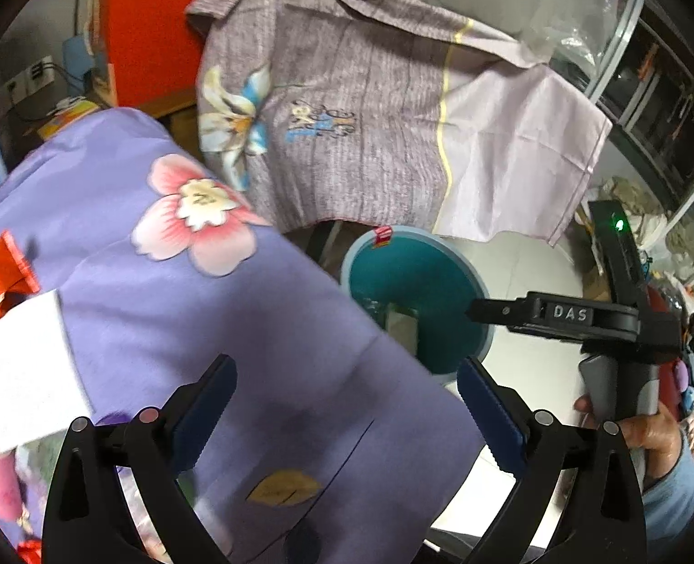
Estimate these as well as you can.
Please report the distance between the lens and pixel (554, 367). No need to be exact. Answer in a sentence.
It's roughly 0.88 m from the lens.

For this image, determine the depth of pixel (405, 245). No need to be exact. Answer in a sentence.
It's 0.43 m away.

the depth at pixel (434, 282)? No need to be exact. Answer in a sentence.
The depth is 0.46 m.

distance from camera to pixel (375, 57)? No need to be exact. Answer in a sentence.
Its depth is about 0.45 m.

